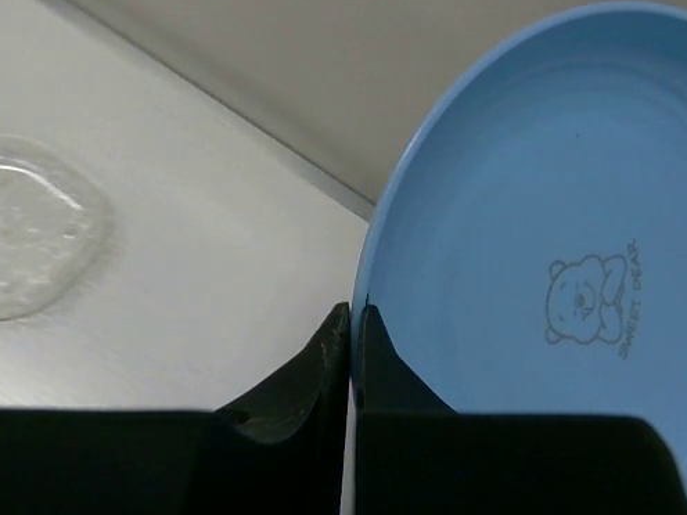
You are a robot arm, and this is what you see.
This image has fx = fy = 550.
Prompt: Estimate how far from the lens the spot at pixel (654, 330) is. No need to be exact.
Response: Maybe 19cm.

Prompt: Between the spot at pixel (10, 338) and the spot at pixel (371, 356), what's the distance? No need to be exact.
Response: Around 40cm, point to point.

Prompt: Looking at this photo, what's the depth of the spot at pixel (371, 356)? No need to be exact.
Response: About 10cm from the camera.

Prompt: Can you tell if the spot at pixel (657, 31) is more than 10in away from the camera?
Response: no

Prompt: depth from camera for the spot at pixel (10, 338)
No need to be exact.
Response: Looks like 41cm.

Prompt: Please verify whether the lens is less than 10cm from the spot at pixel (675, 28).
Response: no

